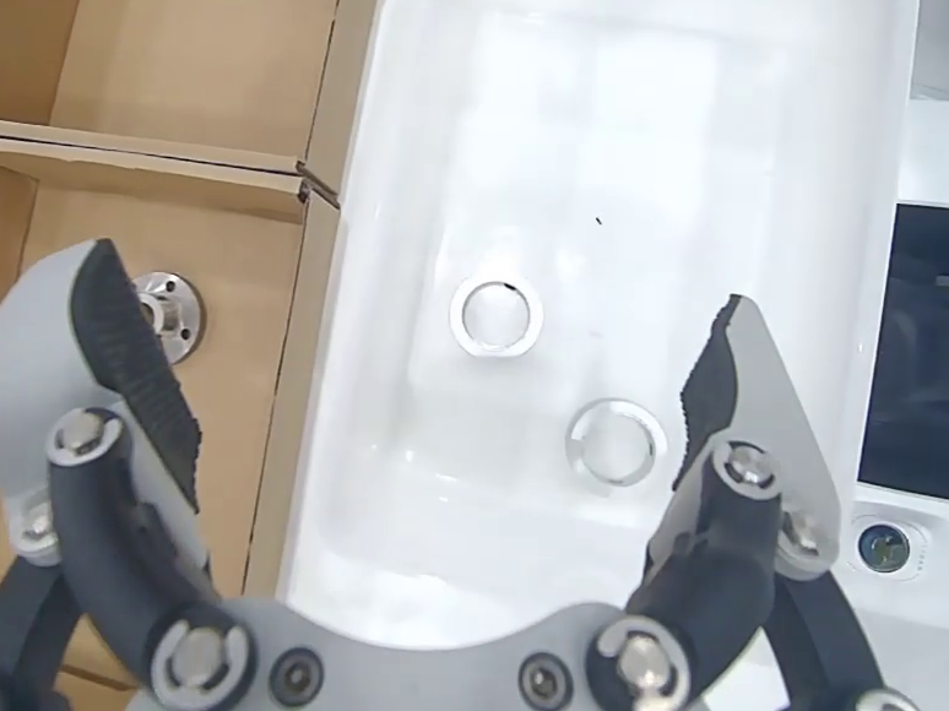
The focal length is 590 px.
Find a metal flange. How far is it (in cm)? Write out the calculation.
Pixel: (171, 305)
Endpoints: (157, 271), (194, 348)
Apparent span = √((194 − 157)² + (348 − 271)²) = 85 px
Actual span ≈ 5.2 cm
Depth = focal length × actual span / apparent span = 590 × 5.2 / 85 = 36.1 cm
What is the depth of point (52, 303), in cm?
8.6
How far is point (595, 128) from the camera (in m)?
0.327
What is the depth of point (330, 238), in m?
0.327
